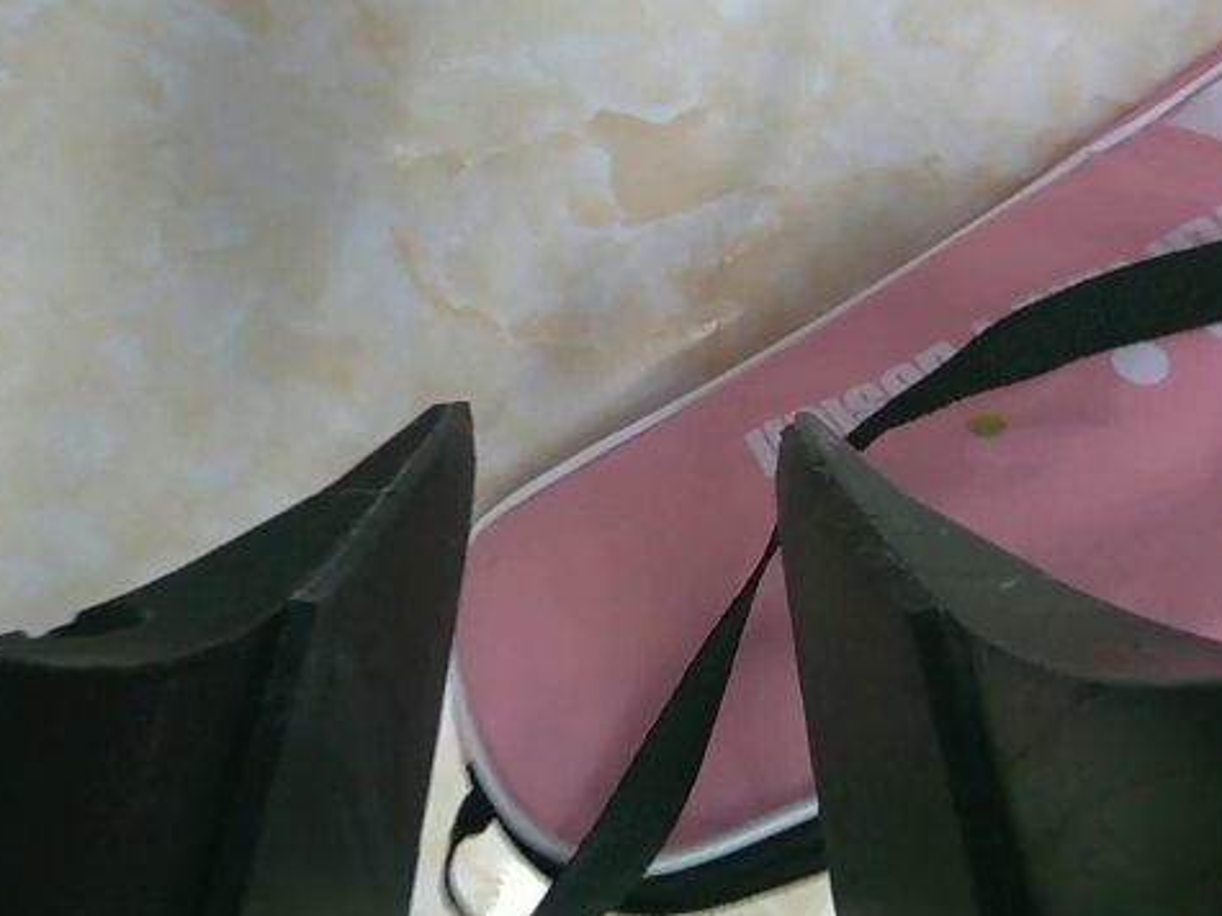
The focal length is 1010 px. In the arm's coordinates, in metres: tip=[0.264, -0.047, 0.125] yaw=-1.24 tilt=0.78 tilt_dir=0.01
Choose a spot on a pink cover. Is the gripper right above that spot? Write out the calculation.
Pink cover: at (1220, 477)
Spot straight below the gripper: (493, 327)
Offset right in the picture ≈ 0.134 m
Offset up in the picture ≈ -0.024 m
Picture right, in the arm's axes = (cos(yaw), sin(yaw)) = (cos(-1.24), sin(-1.24)) = (0.325, -0.946)
Picture up, in the arm's axes = (-sin(yaw), cos(yaw)) = (0.946, 0.325)
Move = offset right × picture right + offset up × picture up = 0.134 × (0.325, -0.946) + (-0.024) × (0.946, 0.325) = (0.021, -0.135) m
Target = tip + move = (0.264, -0.047) + (0.021, -0.135) = (0.285, -0.182) m
Distance to move = √(0.021² + (-0.135)²) = 0.137 m
Lined up (within 0.02 m)? 0.137 ≥ 0.02, so no
